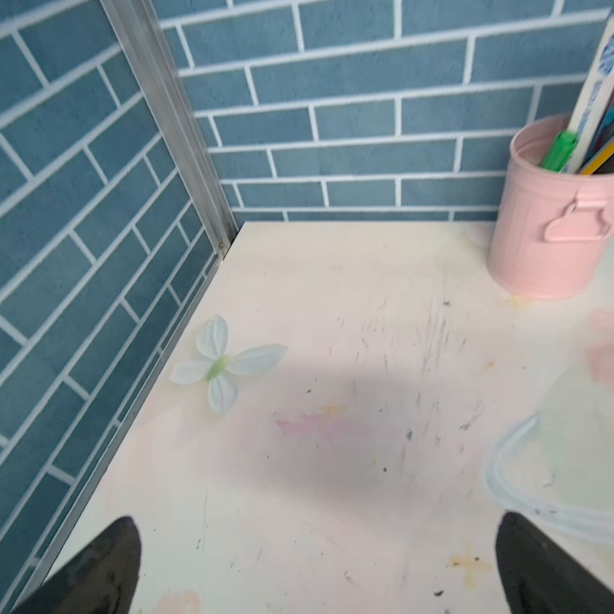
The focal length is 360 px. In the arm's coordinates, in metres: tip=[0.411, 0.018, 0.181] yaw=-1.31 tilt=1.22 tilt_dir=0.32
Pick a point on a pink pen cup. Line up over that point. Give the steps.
Pink pen cup: at (551, 235)
Spot straight below the gripper: below the image
Offset right in the image ~ 0.185 m
Offset up in the image ~ 0.222 m
Image right, in the arm's axes = (cos(yaw), sin(yaw)) = (cos(-1.31), sin(-1.31)) = (0.258, -0.966)
Image up, in the arm's axes = (-sin(yaw), cos(yaw)) = (0.966, 0.258)
Move = offset right * image right + offset up * image up = 0.185 * (0.258, -0.966) + 0.222 * (0.966, 0.258) = (0.262, -0.121) m
Goal = tip + move = (0.411, 0.018) + (0.262, -0.121) = (0.673, -0.103) m
Distance to move = sqrt(0.262**2 + (-0.121)**2) = 0.289 m
Lined up before the move (within 0.02 m)? 0.289 >= 0.02, so no
